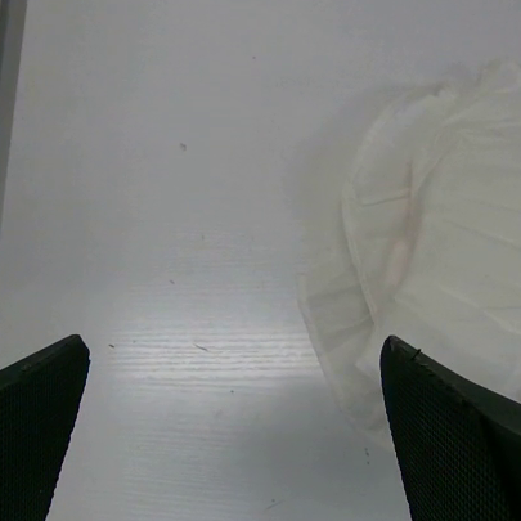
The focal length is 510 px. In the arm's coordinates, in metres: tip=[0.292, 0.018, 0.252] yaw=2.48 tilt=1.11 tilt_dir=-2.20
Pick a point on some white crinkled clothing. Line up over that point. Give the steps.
White crinkled clothing: pixel (501, 197)
Where the gripper would land: (264, 379)
Offset right in the image ≈ 0.186 m
Offset up in the image ≈ 0.140 m
Image right, in the arm's axes = (cos(yaw), sin(yaw)) = (cos(2.48), sin(2.48)) = (-0.789, 0.614)
Image up, in the arm's axes = (-sin(yaw), cos(yaw)) = (-0.614, -0.789)
Move = offset right * image right + offset up * image up = 0.186 * (-0.789, 0.614) + 0.140 * (-0.614, -0.789) = (-0.233, 0.004) m
New position = tip + move = (0.292, 0.018) + (-0.233, 0.004) = (0.059, 0.022) m
Length of the move = sqrt((-0.233)^2 + 0.004^2) = 0.233 m
Already lined up (within 0.02 m)? 0.233 >= 0.02, so no
